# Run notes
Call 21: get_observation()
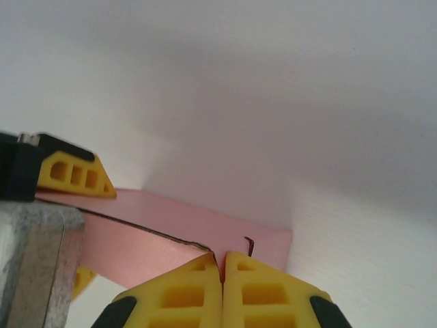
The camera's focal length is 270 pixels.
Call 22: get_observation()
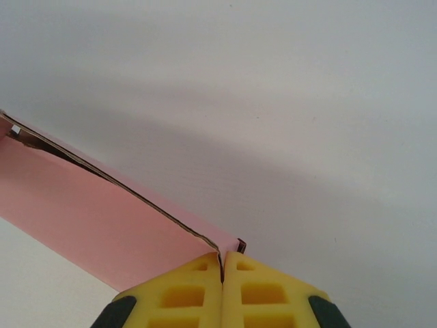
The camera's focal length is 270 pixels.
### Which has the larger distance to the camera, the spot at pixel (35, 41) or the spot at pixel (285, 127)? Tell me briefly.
The spot at pixel (35, 41) lies farther out.

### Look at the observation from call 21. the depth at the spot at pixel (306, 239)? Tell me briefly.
It's 7.6 inches away.

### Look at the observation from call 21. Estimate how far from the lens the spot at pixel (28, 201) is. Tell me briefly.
About 3.0 inches.

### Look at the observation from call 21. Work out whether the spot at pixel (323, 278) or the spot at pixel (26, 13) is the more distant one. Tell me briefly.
I'd go with the spot at pixel (26, 13).

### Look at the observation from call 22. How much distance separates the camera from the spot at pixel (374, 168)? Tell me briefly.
About 9.0 inches.

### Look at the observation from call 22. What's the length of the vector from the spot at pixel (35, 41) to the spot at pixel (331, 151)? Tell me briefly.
15.4 inches or so.

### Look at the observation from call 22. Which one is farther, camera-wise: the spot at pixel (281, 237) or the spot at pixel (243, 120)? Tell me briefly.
The spot at pixel (243, 120) sits farther back.

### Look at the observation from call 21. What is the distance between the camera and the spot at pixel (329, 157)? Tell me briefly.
The depth is 7.7 inches.

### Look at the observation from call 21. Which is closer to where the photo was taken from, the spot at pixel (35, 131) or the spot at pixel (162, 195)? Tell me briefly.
The spot at pixel (162, 195), it seems.

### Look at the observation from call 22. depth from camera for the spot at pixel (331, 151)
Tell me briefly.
It's 9.4 inches away.

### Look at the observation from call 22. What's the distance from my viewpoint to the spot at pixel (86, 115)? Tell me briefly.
The camera is 11.2 inches from the spot at pixel (86, 115).

